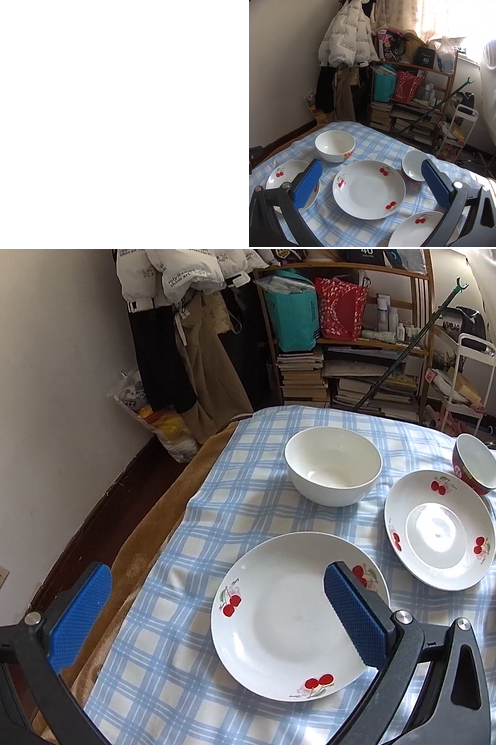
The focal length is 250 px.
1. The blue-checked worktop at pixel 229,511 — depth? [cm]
36.9
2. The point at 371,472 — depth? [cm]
31.9
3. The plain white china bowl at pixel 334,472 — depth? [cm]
36.7
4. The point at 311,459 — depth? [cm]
36.3
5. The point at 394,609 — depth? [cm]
22.7
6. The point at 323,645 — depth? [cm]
22.5
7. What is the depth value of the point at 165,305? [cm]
63.1
